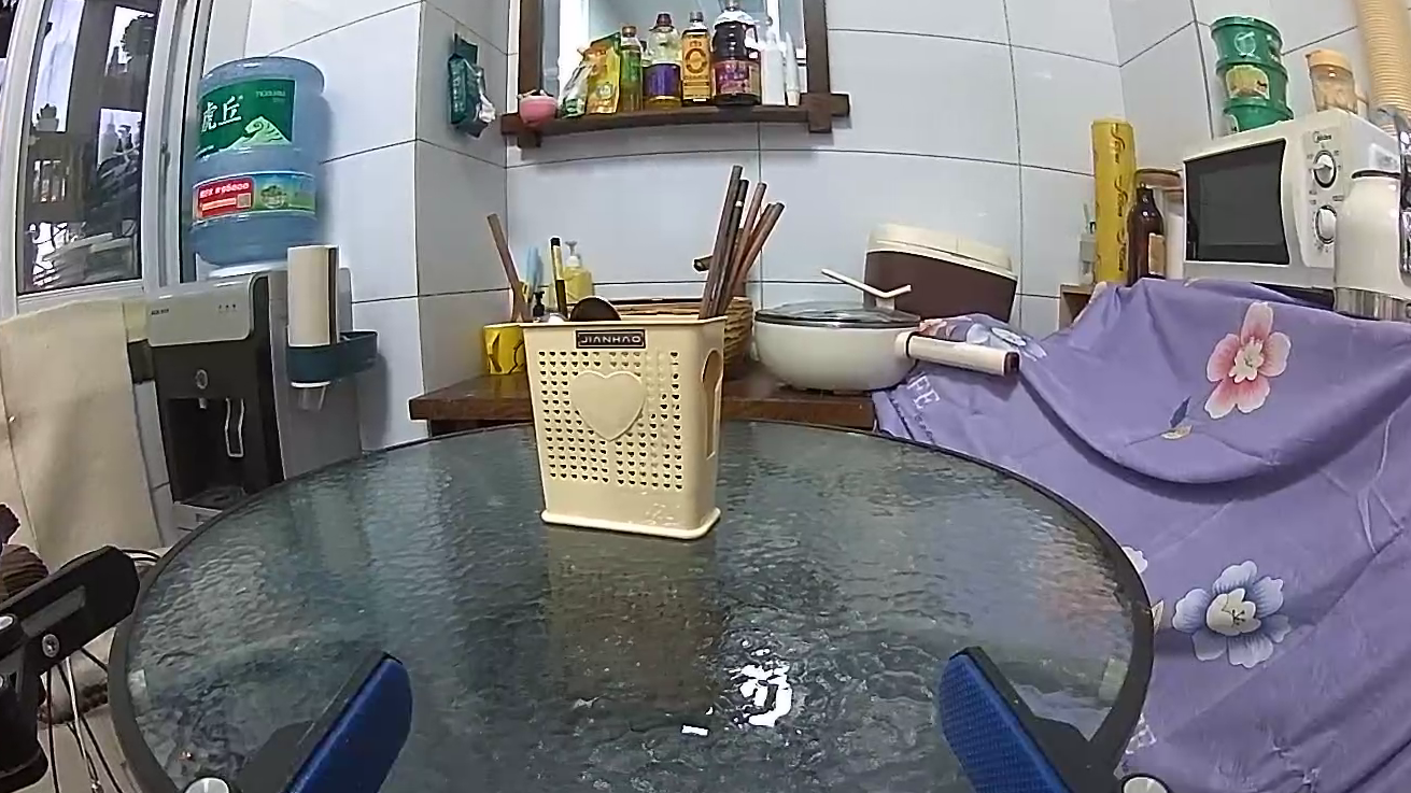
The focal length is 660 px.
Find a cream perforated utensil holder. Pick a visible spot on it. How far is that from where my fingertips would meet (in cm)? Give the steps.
Where the fingertips would meet: pixel (677, 644), depth ~ 12.9 cm
Cream perforated utensil holder: pixel (622, 396), depth ~ 46.5 cm
Ahead = object depth - fingertip depth = 46.5 - 12.9 = 33.6 cm
Right of the fingertips ~ -3.6 cm
Down from the fingertips ~ -8.2 cm
Total distance = sqrt(ahead**2 + right**2 + down**2) = sqrt(33.6**2 + (-3.6)**2 + (-8.2)**2) = 34.8 cm
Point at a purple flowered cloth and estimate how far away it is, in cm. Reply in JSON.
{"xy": [1190, 444], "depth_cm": 64.0}
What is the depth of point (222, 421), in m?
0.989
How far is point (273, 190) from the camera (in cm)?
94.2
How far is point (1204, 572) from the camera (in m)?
0.534
